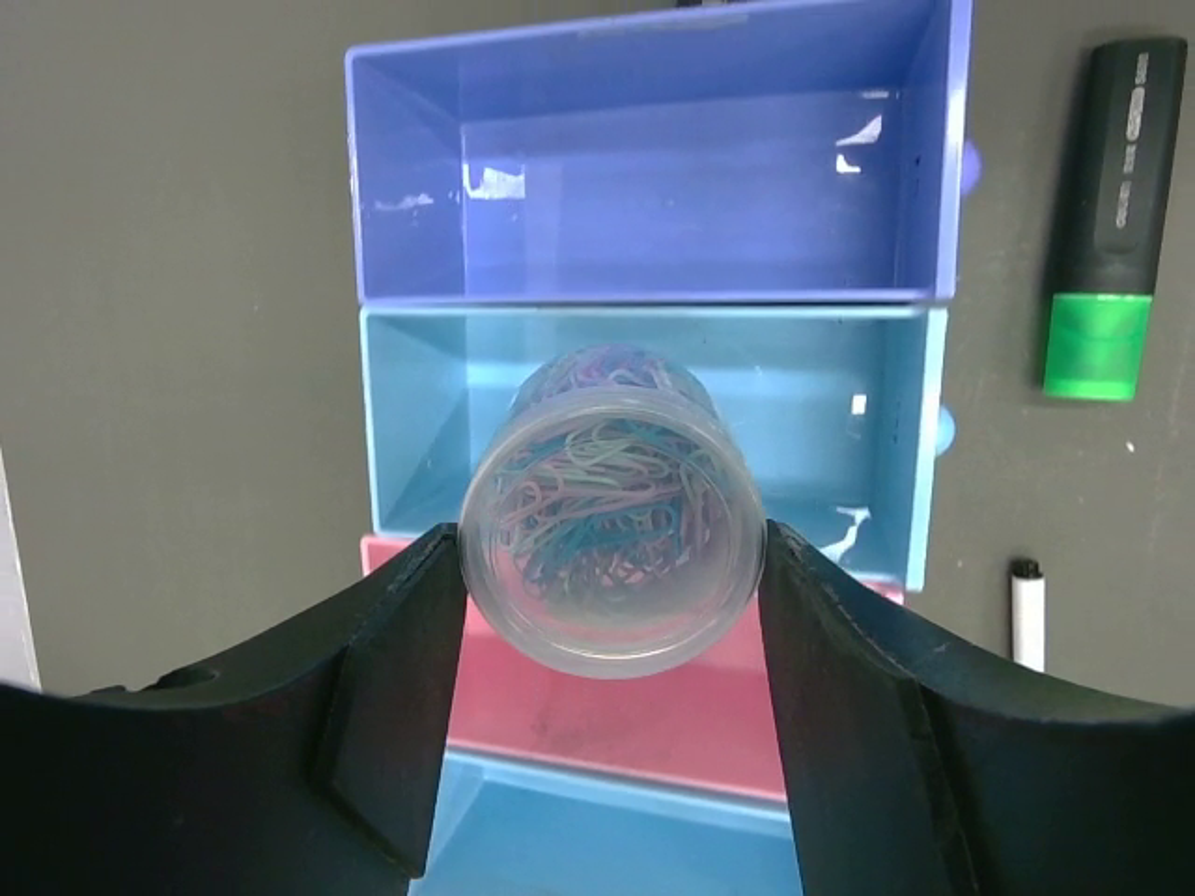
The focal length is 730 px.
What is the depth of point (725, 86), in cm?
23.5
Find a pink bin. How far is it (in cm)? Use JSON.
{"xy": [691, 727], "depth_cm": 25.5}
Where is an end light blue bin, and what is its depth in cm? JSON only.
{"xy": [757, 150], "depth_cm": 24.9}
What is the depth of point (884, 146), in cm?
23.9
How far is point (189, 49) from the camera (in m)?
0.300
